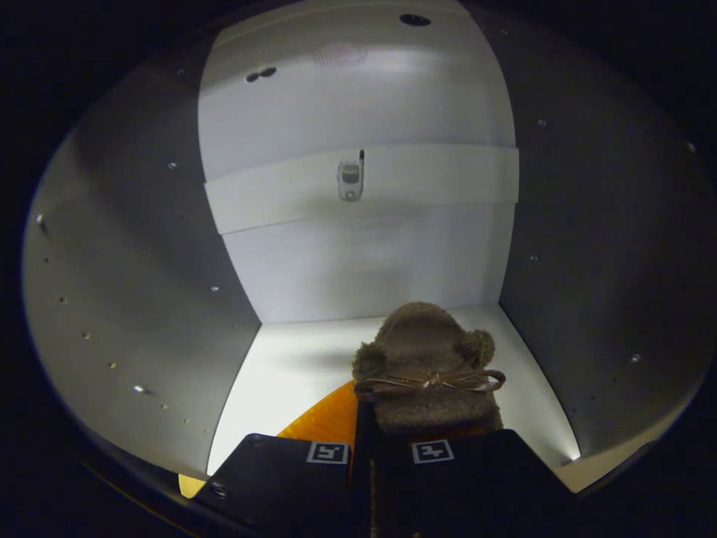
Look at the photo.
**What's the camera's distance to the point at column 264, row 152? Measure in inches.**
The camera is separated from the point at column 264, row 152 by 8.4 in.

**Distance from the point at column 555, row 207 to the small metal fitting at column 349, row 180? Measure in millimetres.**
In the real scene, the small metal fitting at column 349, row 180 and the point at column 555, row 207 are separated by 201 mm, point to point.

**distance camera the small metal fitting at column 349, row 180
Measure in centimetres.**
In this image, the depth of the small metal fitting at column 349, row 180 is roughly 23.1 cm.

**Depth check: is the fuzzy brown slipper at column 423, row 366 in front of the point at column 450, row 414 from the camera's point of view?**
no

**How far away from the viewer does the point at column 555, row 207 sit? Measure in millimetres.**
From the lens, the point at column 555, row 207 is about 163 mm away.

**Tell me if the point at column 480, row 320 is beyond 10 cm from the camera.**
yes

